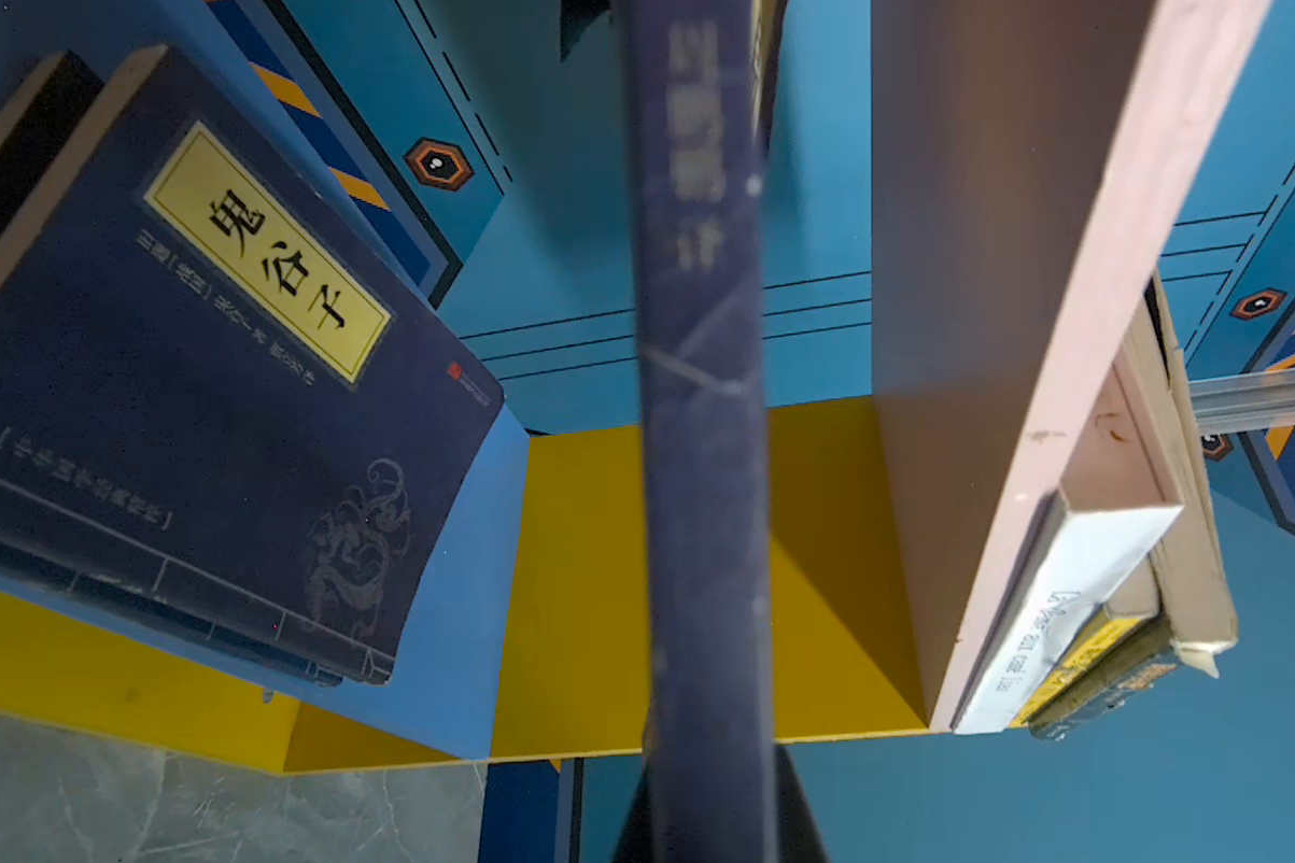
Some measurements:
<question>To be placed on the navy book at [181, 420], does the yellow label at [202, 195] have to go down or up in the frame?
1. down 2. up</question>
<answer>1</answer>
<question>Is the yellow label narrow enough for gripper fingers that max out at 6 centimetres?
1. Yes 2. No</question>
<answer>1</answer>
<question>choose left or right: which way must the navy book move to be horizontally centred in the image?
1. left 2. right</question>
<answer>2</answer>
